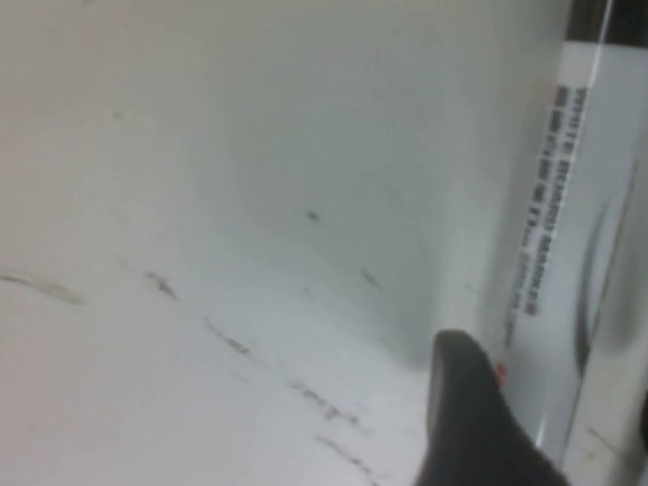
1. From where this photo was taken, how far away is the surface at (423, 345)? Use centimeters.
13.3
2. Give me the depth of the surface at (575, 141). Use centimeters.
11.6
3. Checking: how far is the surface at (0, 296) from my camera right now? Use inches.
4.8
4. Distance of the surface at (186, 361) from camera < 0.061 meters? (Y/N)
N
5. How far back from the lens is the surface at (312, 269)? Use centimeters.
12.7
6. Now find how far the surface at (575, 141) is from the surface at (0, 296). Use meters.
0.104
